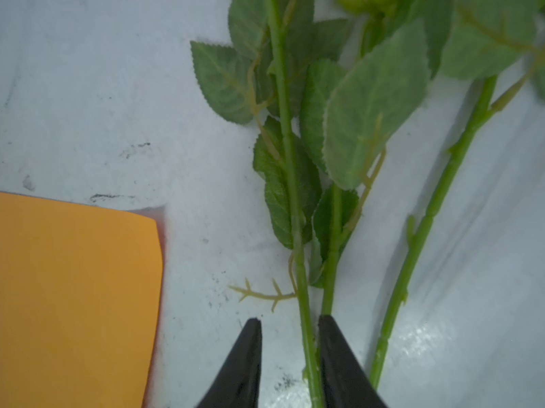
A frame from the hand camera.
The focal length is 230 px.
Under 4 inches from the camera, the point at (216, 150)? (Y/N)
N
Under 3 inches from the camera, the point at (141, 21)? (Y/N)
N
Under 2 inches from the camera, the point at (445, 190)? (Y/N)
N
